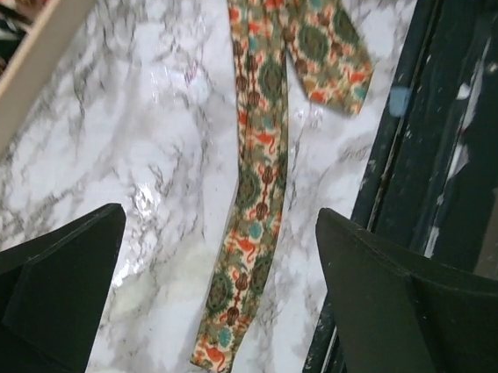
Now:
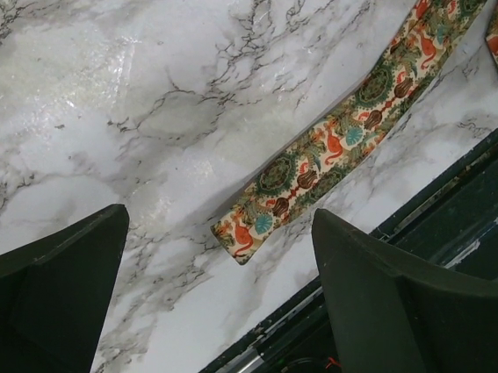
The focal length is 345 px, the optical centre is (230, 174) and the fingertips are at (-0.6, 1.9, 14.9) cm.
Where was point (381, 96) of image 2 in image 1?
[256, 191]
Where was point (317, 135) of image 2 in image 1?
[229, 247]
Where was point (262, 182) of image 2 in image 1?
[211, 304]
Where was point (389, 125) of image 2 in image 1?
[279, 203]
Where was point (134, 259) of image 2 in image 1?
out of view
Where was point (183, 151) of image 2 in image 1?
[147, 315]
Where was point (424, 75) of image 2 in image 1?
[276, 156]
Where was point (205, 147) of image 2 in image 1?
[160, 303]
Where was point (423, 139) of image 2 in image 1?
[318, 190]
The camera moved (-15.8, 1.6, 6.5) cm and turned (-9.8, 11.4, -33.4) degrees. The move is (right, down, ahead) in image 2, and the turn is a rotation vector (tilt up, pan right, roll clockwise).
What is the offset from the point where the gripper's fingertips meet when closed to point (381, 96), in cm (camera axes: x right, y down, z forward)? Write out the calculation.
In image 1: (256, 191)
Lens distortion: small
Without the rotation = (256, 191) rotated by (9.8, -11.4, 33.4) degrees = (194, 127)
Parallax in x = 194 - 381 = -187 px
Pixels from centre = 194 - 230 = -36 px
Depth = (focal length * move right - pixels from centre * move ahead) / parallax = (345 * (-15.8) - (-36) * 6.5) / (-187) = (-5451 - (-234)) / (-187) = -5217 / (-187) = 27.9 cm
Right of the camera = (x - centre x) * depth / focal length = (381 - 230) * 27.9 / 345 = 12.2 cm
Down from the camera = (y - centre y) * depth / focal length = (96 - 174) * 27.9 / 345 = -6.3 cm
From the fingertips = (right, down, depth) - fingertips = (12.2, -6.3, 27.9) - (-0.6, 1.9, 14.9) = (12.8, -8.2, 13.0) cm
Between the fingers? no
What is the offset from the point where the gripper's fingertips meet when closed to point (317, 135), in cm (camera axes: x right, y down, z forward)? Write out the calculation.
In image 1: (229, 247)
Lens distortion: small
Without the rotation = (229, 247) rotated by (9.8, -11.4, 33.4) degrees = (140, 159)
Parallax in x = 140 - 317 = -177 px
Pixels from centre = 140 - 230 = -90 px
Depth = (focal length * move right - pixels from centre * move ahead) / parallax = (345 * (-15.8) - (-90) * 6.5) / (-177) = (-5451 - (-585)) / (-177) = -4866 / (-177) = 27.5 cm
Right of the camera = (x - centre x) * depth / focal length = (317 - 230) * 27.5 / 345 = 6.9 cm
Down from the camera = (y - centre y) * depth / focal length = (135 - 174) * 27.5 / 345 = -3.1 cm
From the fingertips = (right, down, depth) - fingertips = (6.9, -3.1, 27.5) - (-0.6, 1.9, 14.9) = (7.5, -5.0, 12.6) cm
Between the fingers? no
